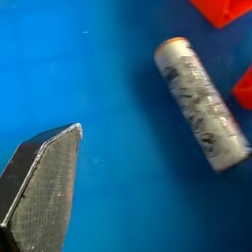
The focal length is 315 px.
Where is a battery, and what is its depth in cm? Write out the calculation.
Position in the image: (201, 104)
Opposite edges: (163, 42), (235, 164)
Size in pixels = sqrt((235 - 163)**2 + (164 - 42)**2) = 142 px
Actual size ~ 5.1 cm
Distance = focal length * actual size / size in pixels = 315 * 5.1 / 142 = 11.3 cm
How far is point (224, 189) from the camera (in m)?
0.108
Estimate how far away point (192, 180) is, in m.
0.109
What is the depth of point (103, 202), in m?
0.104
